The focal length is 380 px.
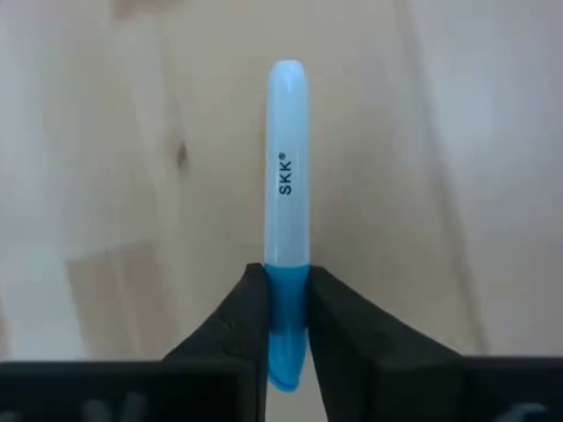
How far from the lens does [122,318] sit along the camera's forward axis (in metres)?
0.127

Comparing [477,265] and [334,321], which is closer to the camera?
[334,321]

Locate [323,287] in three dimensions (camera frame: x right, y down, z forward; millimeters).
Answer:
(9, 18, 90)

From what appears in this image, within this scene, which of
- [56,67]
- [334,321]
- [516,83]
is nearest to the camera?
[334,321]

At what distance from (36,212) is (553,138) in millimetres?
162

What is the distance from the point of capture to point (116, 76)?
12.2 centimetres

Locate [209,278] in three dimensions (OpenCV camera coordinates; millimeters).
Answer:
(-23, 22, 121)

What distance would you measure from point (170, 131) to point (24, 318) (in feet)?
0.297

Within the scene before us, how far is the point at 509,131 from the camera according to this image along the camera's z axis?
0.106 meters

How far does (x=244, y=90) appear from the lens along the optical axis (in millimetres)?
116

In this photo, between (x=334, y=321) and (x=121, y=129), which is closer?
(x=334, y=321)

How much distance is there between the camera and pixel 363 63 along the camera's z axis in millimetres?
110

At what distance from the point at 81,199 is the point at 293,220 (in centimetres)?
7.9

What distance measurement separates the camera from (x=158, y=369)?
35 mm

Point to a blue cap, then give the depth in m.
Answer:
[286,314], 0.097 m

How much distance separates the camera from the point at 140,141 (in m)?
0.122

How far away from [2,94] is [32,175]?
0.032m

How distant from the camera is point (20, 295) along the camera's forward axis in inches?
5.26
